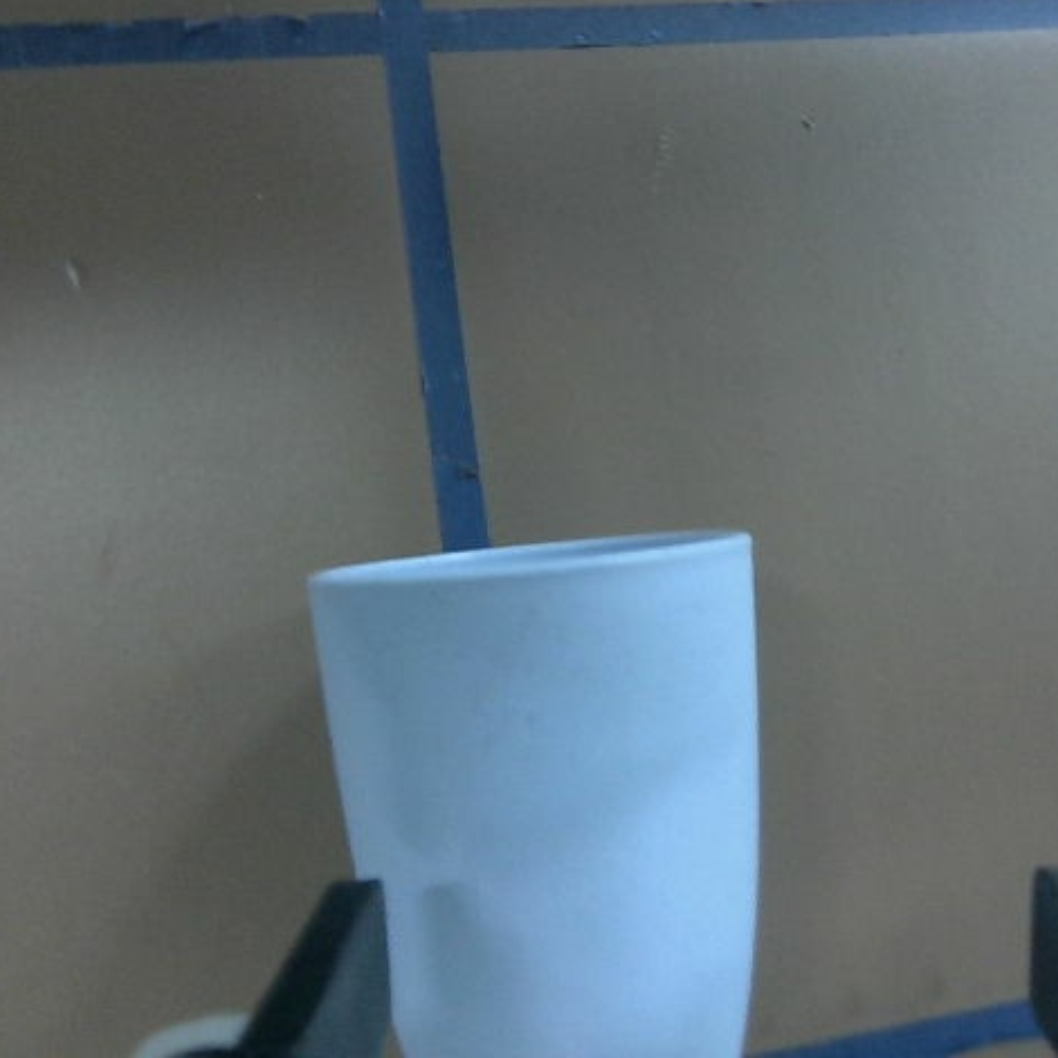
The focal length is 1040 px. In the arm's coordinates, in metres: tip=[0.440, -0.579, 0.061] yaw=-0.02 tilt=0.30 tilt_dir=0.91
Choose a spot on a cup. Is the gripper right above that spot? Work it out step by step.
Cup: at (542, 704)
Where the gripper would land: (699, 894)
Gap right in the image ≈ -0.025 m
Gap up in the image ≈ 0.031 m
Image right, in the arm's axes = (cos(yaw), sin(yaw)) = (cos(-0.02), sin(-0.02)) = (1.000, -0.020)
Image up, in the arm's axes = (-sin(yaw), cos(yaw)) = (0.020, 1.000)
Move = gap right × image right + gap up × image up = -0.025 × (1.000, -0.020) + 0.031 × (0.020, 1.000) = (-0.024, 0.032) m
Target = tip + move = (0.440, -0.579) + (-0.024, 0.032) = (0.416, -0.547) m
Distance to move = √((-0.024)² + 0.032²) = 0.040 m
Lined up (within 0.02 m)? 0.040 ≥ 0.02, so no
